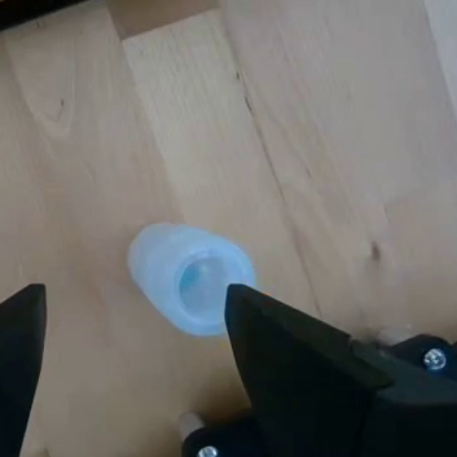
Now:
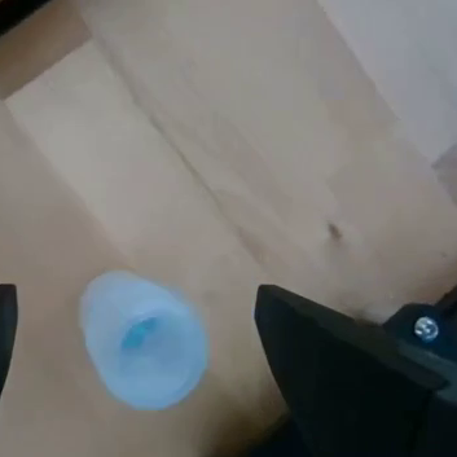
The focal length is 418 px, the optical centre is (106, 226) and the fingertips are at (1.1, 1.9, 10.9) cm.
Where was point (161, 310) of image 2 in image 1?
[222, 252]
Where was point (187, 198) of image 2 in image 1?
[255, 182]
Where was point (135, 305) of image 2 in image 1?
[200, 244]
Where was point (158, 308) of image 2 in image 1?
[220, 250]
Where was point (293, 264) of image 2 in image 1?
[331, 271]
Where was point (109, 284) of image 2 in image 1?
[163, 232]
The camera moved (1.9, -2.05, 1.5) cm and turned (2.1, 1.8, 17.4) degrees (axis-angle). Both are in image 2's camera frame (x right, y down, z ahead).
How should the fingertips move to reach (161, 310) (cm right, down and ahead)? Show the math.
Match in image 1: (222, 252)
Lens distortion: small
With the camera's turn undone = (222, 252) rotated by (-2.1, -1.8, -17.4) degrees = (213, 233)
Shift in y = 233 − 310 = -77 px
Pixels from centre = 233 − 226 = 7 px
Depth = (focal length × move down − pixels from centre × move ahead) ÷ shift = (418 × (-2.05) − 7 × 1.5) ÷ (-77) = (-856.9 − 10.5) ÷ (-77) = -867.4 ÷ (-77) = 11.3 cm
Right of the camera = (x − centre x) × depth ÷ focal length = (161 − 106) × 11.3 ÷ 418 = 1.5 cm
Down from the camera = (y − centre y) × depth ÷ focal length = (310 − 226) × 11.3 ÷ 418 = 2.3 cm
Offset = (right, down, depth) − fingertips = (1.5, 2.3, 11.3) − (1.1, 1.9, 10.9) = (0.4, 0.4, 0.4) cm
Between the fingers? yes
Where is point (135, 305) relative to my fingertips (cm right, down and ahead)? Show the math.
Match in image 1: (200, 244)
Lens distortion: small
With the camera's turn undone = (200, 244) rotated by (-2.1, -1.8, -17.4) degrees = (190, 232)
Shift in y = 232 − 305 = -73 px
Pixels from centre = 232 − 226 = 6 px
Depth = (focal length × move down − pixels from centre × move ahead) ÷ shift = (418 × (-2.05) − 6 × 1.5) ÷ (-73) = (-856.9 − 9) ÷ (-73) = -865.9 ÷ (-73) = 11.9 cm
Right of the camera = (x − centre x) × depth ÷ focal length = (135 − 106) × 11.9 ÷ 418 = 0.8 cm
Down from the camera = (y − centre y) × depth ÷ focal length = (305 − 226) × 11.9 ÷ 418 = 2.2 cm
Offset = (right, down, depth) − fingertips = (0.8, 2.2, 11.9) − (1.1, 1.9, 10.9) = (-0.3, 0.3, 1.0) cm
Between the fingers? maybe
